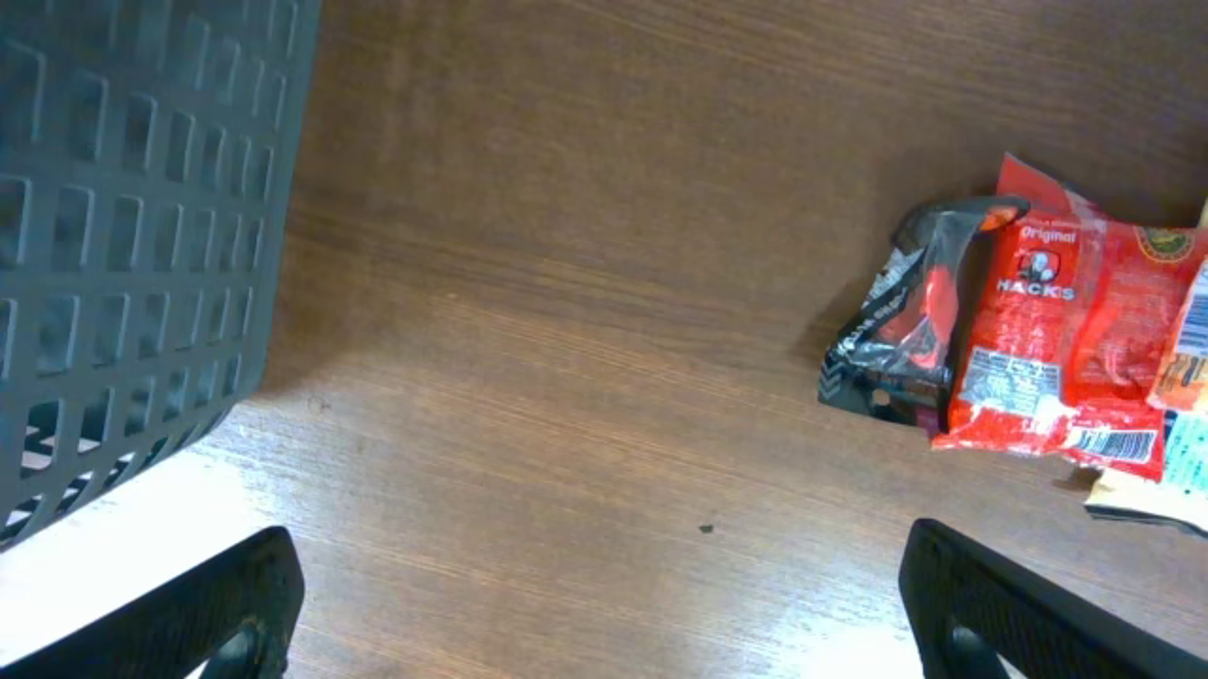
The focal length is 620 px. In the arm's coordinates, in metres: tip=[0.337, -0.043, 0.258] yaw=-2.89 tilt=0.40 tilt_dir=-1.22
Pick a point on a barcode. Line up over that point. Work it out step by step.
Barcode: pixel (1114, 444)
Going straight down, the gripper lands at: (623, 369)
Gap right in the image ≈ 0.260 m
Gap up in the image ≈ -0.033 m
Image right, in the arm's axes = (cos(yaw), sin(yaw)) = (cos(-2.89), sin(-2.89)) = (-0.969, -0.249)
Image up, in the arm's axes = (-sin(yaw), cos(yaw)) = (0.249, -0.969)
Move = gap right * image right + gap up * image up = 0.260 * (-0.969, -0.249) + (-0.033) * (0.249, -0.969) = (-0.260, -0.033) m
New position = tip + move = (0.337, -0.043) + (-0.260, -0.033) = (0.077, -0.076) m
Distance to move = sqrt((-0.260)^2 + (-0.033)^2) = 0.262 m
Already lined up (within 0.02 m)? 0.262 >= 0.02, so no
